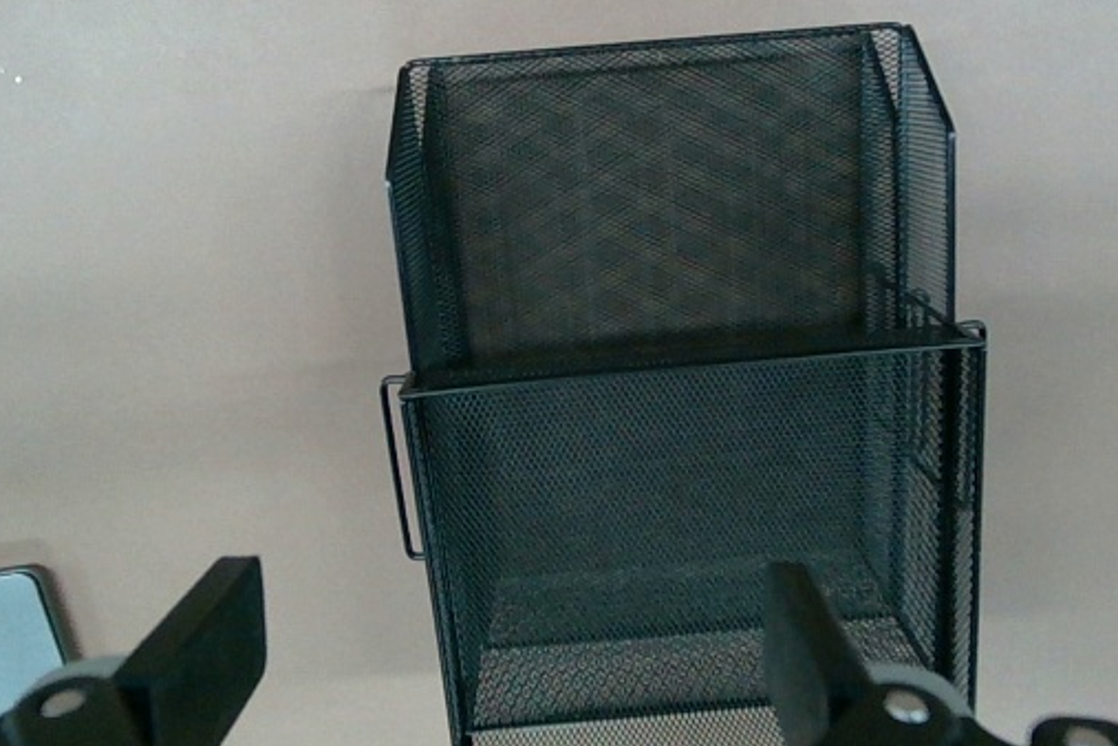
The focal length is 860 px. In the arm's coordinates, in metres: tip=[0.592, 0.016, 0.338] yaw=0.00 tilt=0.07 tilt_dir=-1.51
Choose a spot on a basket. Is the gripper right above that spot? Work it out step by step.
Basket: pixel (697, 369)
Going straight down, the gripper lands at: (551, 265)
Offset right in the picture ≈ 0.062 m
Offset up in the picture ≈ -0.016 m
Picture right, in the arm's axes = (cos(yaw), sin(yaw)) = (cos(0.00), sin(0.00)) = (1.000, 0.000)
Picture up, in the arm's axes = (-sin(yaw), cos(yaw)) = (0.000, 1.000)
Move = offset right * picture right + offset up * picture up = 0.062 * (1.000, 0.000) + (-0.016) * (0.000, 1.000) = (0.062, -0.016) m
Goal = tip + move = (0.592, 0.016) + (0.062, -0.016) = (0.654, 0.000) m
Distance to move = sqrt(0.062^2 + (-0.016)^2) = 0.064 m
Lined up (within 0.02 m)? 0.064 >= 0.02, so no
